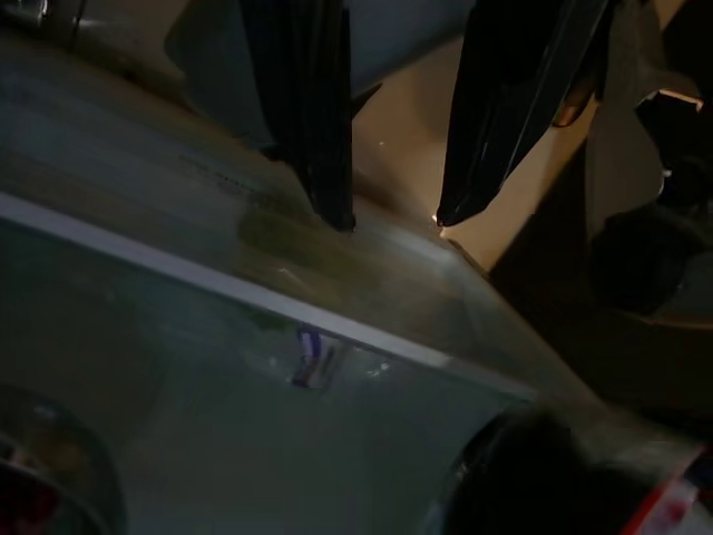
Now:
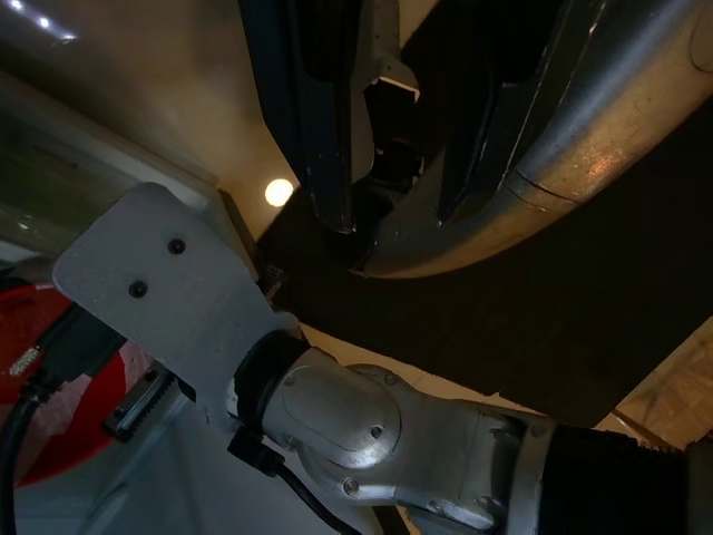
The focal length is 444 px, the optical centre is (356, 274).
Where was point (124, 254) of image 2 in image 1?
moved
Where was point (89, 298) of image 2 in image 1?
moved
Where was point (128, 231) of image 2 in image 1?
moved
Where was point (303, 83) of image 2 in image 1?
on the gripper
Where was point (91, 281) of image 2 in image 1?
moved
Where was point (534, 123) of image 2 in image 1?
on the gripper
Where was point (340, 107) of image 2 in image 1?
on the gripper
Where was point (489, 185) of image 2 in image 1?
on the gripper
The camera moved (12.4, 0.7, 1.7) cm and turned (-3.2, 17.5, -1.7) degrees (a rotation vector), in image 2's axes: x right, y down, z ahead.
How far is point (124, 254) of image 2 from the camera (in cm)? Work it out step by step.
In image 1: it moved, so can't triangulate
Estimated depth ≈ 14.5 cm
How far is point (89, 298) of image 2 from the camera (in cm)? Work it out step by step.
In image 1: it moved, so can't triangulate
Estimated depth ≈ 14.0 cm
